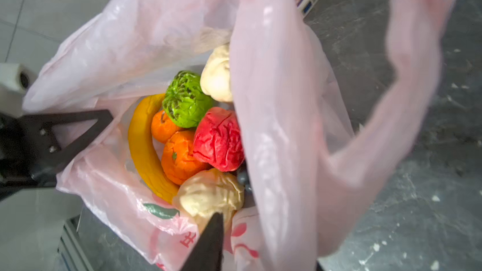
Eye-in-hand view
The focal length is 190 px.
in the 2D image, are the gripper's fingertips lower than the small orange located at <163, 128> Yes.
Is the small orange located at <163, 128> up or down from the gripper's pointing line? Down.
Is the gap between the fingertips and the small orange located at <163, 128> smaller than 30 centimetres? Yes.
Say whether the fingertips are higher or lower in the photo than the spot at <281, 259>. Higher.
